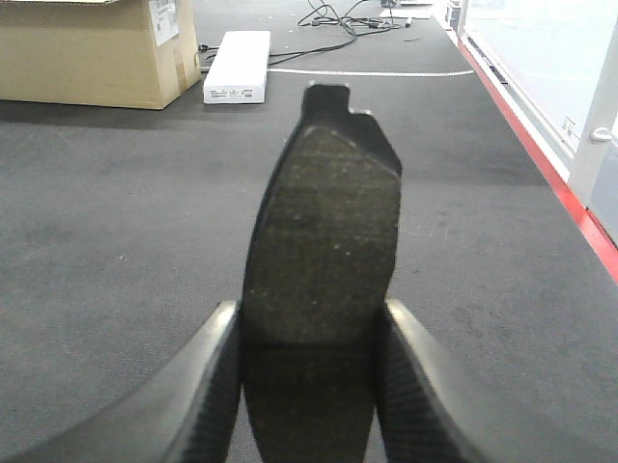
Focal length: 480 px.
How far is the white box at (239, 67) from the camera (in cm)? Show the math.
Physical size ≈ 13.8 cm
Opposite edges: (210, 67), (266, 67)
Apparent size = 266 - 210 = 56 px
Depth = focal length × physical size / apparent size = 480 × 13.8 / 56 = 118.3 cm
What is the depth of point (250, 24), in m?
1.894
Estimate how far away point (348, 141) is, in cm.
11.3
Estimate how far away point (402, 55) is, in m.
1.472
